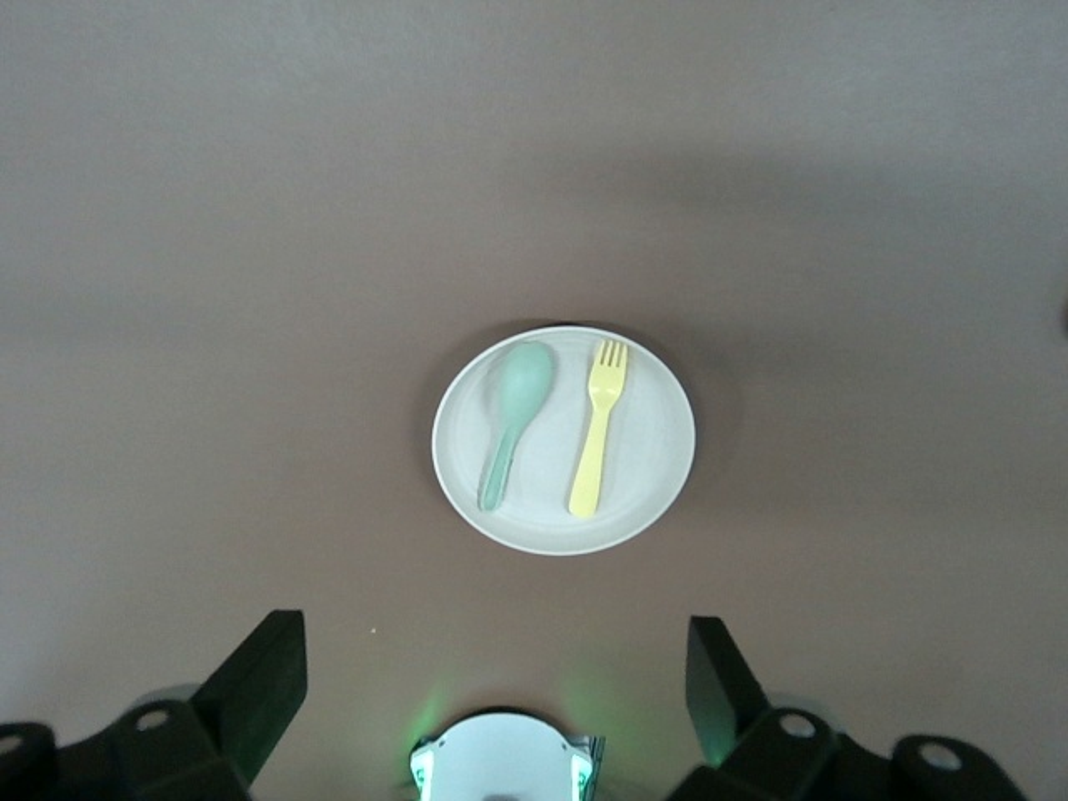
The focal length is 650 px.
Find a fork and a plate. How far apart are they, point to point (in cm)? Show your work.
Fork: pixel (609, 362), depth ≈ 47.7 cm
Plate: pixel (651, 426), depth ≈ 50.7 cm
Offset across the image ≈ 6.0 cm
Depth offset = 50.7 − 47.7 = 3.0 cm
Total distance = √(offset across the image² + depth offset²) = √(6.0² + 3.0²) = 6.7 cm
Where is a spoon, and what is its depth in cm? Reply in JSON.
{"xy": [528, 367], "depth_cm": 46.3}
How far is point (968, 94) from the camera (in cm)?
40.9
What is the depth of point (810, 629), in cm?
61.0
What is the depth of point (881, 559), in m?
0.58
